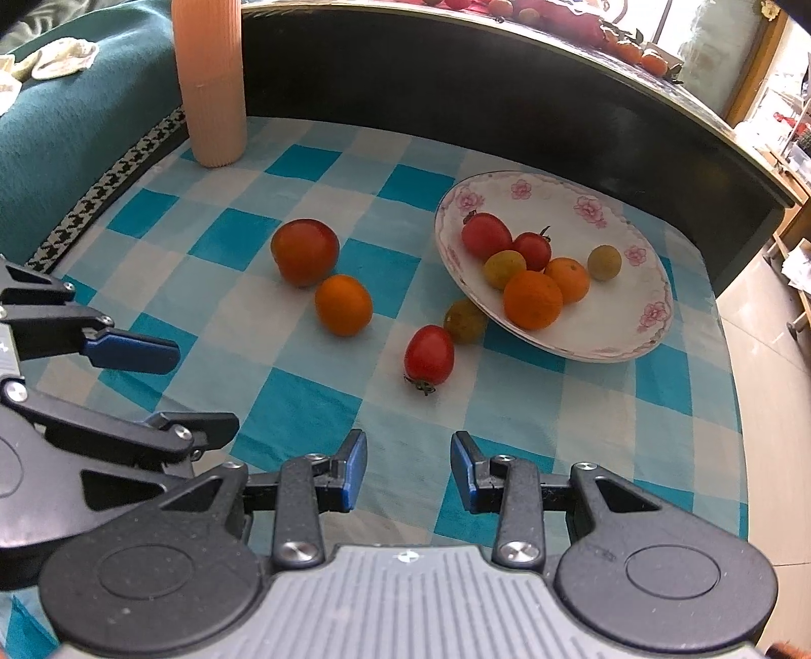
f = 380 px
**Quick check: width of the red cherry tomato @ [429, 353]?
(A) 4.1 in
(B) 8.0 in
(C) 1.1 in
(D) 2.1 in**
(C) 1.1 in

**What's the camera depth reading for the red cherry tomato @ [429, 353]?
(A) 26.9 in
(B) 11.9 in
(C) 7.9 in
(D) 17.9 in**
(C) 7.9 in

**Could you estimate how far the small tan-brown round fruit @ [603, 264] is from the camera?
(A) 3.1 in
(B) 5.5 in
(C) 17.6 in
(D) 9.8 in**
(D) 9.8 in

